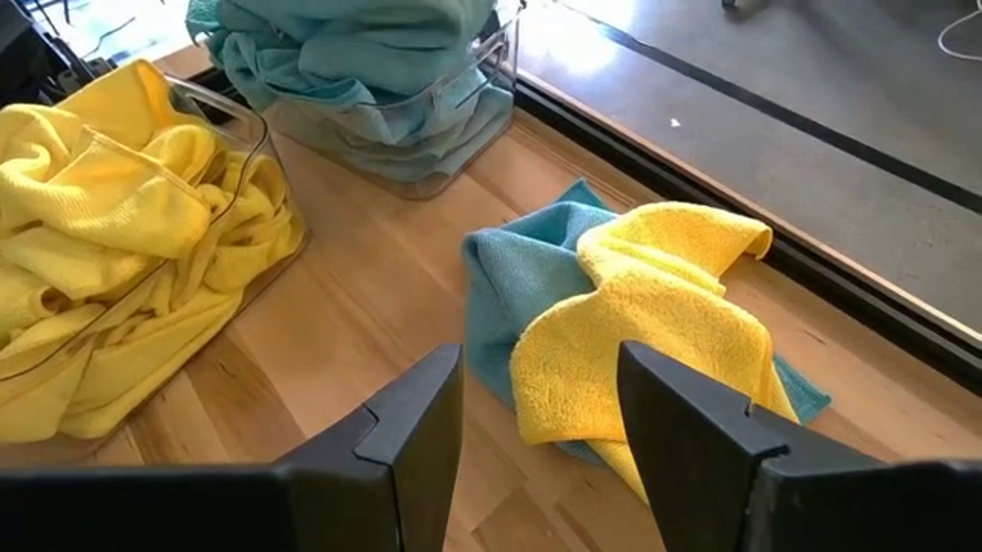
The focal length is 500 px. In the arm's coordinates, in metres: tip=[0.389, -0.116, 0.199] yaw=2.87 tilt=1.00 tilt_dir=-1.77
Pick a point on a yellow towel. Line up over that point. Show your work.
Yellow towel: pixel (655, 255)
Spot straight below the gripper: (559, 530)
Gap right in the picture ≈ 0.067 m
Gap up in the picture ≈ 0.136 m
Picture right, in the arm's axes = (cos(yaw), sin(yaw)) = (cos(2.87), sin(2.87)) = (-0.963, 0.268)
Picture up, in the arm's axes = (-sin(yaw), cos(yaw)) = (-0.268, -0.963)
Move = gap right · picture right + gap up · picture up = 0.067 · (-0.963, 0.268) + 0.136 · (-0.268, -0.963) = (-0.101, -0.113) m
Goal = tip + move = (0.389, -0.116) + (-0.101, -0.113) = (0.288, -0.229) m
Length of the move = √((-0.101)² + (-0.113)²) = 0.152 m
Lined up before the move (within 0.02 m)? 0.152 ≥ 0.02, so no
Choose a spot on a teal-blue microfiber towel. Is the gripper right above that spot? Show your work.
Teal-blue microfiber towel: pixel (519, 255)
Spot straight below the gripper: (559, 530)
Gap right in the picture ≈ -0.015 m
Gap up in the picture ≈ 0.145 m
Picture right, in the arm's axes = (cos(yaw), sin(yaw)) = (cos(2.87), sin(2.87)) = (-0.963, 0.268)
Picture up, in the arm's axes = (-sin(yaw), cos(yaw)) = (-0.268, -0.963)
Move = gap right · picture right + gap up · picture up = -0.015 · (-0.963, 0.268) + 0.145 · (-0.268, -0.963) = (-0.024, -0.144) m
Goal = tip + move = (0.389, -0.116) + (-0.024, -0.144) = (0.365, -0.260) m
Length of the move = √((-0.024)² + (-0.144)²) = 0.146 m
Lined up (within 0.02 m)? 0.146 ≥ 0.02, so no
